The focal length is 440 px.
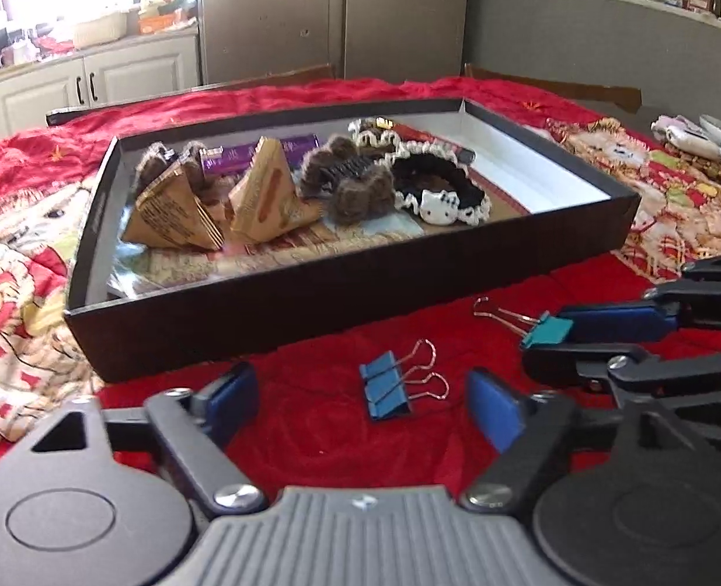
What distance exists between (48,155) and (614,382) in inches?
19.78

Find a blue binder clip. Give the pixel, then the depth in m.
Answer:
[389,384], 0.169 m

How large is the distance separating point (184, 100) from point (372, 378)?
452mm

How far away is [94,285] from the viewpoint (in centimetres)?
18.0

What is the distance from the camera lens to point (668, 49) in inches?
28.92

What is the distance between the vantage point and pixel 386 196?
25.7 cm

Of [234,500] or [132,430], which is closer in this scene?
[234,500]

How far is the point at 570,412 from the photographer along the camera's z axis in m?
0.091

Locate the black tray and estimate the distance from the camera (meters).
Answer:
(348, 283), 0.179 meters

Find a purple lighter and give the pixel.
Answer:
(248, 156)

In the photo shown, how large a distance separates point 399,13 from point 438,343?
1.412 meters

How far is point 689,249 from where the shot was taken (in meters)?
0.259

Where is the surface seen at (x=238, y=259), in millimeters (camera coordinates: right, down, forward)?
(-65, -17, 225)

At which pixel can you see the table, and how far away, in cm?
(682, 204), 32.4 cm

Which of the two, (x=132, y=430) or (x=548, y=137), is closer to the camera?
(x=132, y=430)

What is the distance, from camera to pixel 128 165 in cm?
29.6

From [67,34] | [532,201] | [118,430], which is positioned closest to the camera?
[118,430]

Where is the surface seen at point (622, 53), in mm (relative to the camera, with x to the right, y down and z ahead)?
(700, -627, 872)

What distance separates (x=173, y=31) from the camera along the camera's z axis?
1290 mm

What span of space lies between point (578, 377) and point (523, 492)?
108mm

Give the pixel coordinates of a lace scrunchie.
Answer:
(441, 190)

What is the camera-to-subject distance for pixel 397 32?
126.8 cm
